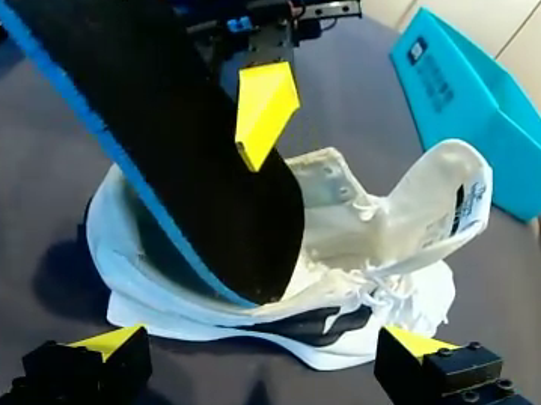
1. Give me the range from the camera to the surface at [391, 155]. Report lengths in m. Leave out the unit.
0.398
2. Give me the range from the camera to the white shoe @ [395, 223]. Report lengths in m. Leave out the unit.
0.179
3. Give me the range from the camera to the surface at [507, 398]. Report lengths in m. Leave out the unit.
0.049
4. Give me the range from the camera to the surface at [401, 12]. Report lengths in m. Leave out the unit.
1.724
